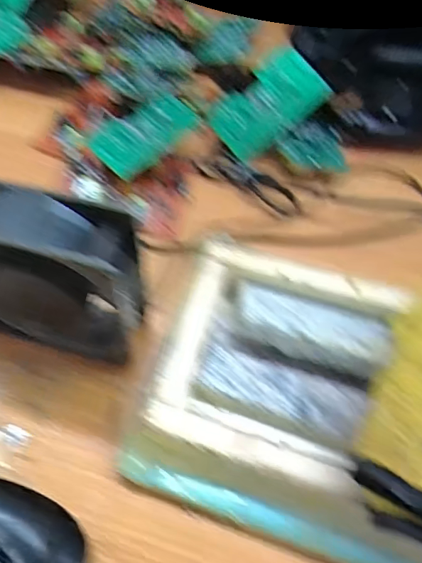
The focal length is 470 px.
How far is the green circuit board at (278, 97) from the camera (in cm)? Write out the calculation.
Endpoints: (223, 144), (311, 66)
Physical size ≈ 10.1 cm
Apparent size = √((311 − 223)² + (144 − 66)²) = 118 px
Depth = focal length × physical size / apparent size = 470 × 10.1 / 118 = 40.2 cm
